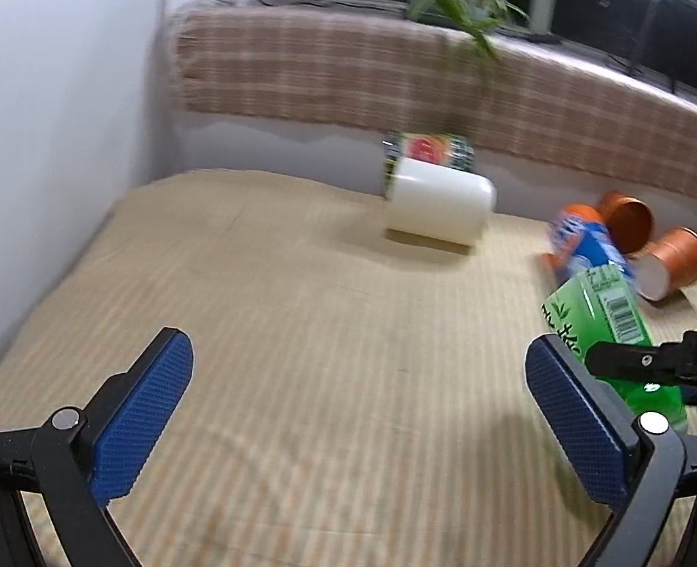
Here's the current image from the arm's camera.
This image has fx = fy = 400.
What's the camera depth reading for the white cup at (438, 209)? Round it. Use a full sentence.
The range from the camera to the white cup at (438, 209) is 0.36 m.
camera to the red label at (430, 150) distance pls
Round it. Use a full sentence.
The range from the camera to the red label at (430, 150) is 0.41 m.
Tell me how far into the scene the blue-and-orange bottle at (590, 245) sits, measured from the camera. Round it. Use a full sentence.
The depth of the blue-and-orange bottle at (590, 245) is 0.31 m.
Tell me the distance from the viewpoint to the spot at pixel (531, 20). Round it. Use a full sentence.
From the lens, the spot at pixel (531, 20) is about 0.91 m away.
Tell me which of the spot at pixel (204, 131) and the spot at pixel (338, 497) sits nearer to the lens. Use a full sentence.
When the spot at pixel (204, 131) and the spot at pixel (338, 497) are compared by distance to the camera, the closer is the spot at pixel (338, 497).
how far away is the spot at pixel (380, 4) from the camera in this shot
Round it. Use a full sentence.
The spot at pixel (380, 4) lies at roughly 0.95 m from the camera.
